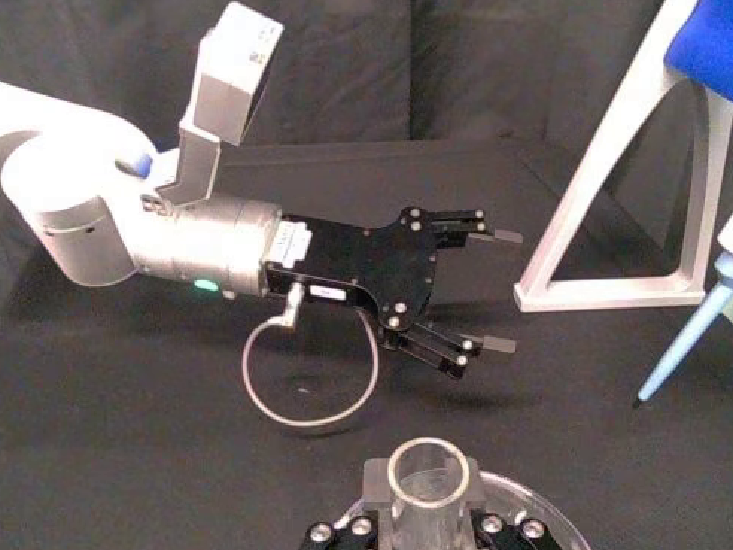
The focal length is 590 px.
Out of point [15, 298] and point [361, 459], closest to the camera is point [361, 459].
Of point [37, 216] and point [254, 349], the more distant from the viewpoint is point [254, 349].
As the crow flies, point [254, 349] to point [6, 122] is 21.7cm.
From point [251, 206] to point [361, 459] it is 17.2cm.
From where the picture was taken, point [727, 432] is about 39.5cm away.
The scene depth at point [6, 122] is 35.6cm.
The depth of point [251, 206] is 34.9cm.
